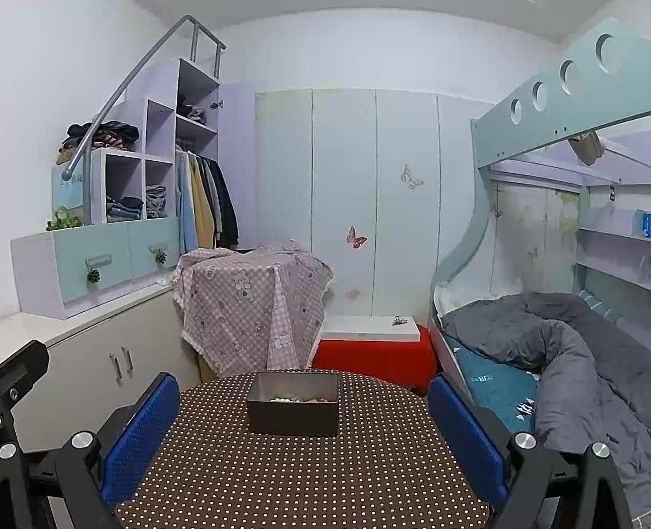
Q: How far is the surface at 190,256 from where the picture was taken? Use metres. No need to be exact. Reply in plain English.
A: Measured from the camera, the surface at 190,256 is 1.35 metres away.
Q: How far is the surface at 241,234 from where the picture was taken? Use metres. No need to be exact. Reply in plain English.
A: Measured from the camera, the surface at 241,234 is 1.90 metres away.
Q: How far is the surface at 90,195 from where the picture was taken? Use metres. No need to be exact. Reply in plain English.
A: Measured from the camera, the surface at 90,195 is 0.89 metres away.
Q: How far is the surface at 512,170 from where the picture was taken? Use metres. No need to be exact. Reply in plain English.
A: Measured from the camera, the surface at 512,170 is 1.67 metres away.
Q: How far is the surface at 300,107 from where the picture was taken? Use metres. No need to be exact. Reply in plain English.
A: Measured from the camera, the surface at 300,107 is 1.82 metres away.
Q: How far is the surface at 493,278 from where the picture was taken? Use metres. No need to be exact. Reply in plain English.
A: Measured from the camera, the surface at 493,278 is 1.83 metres away.
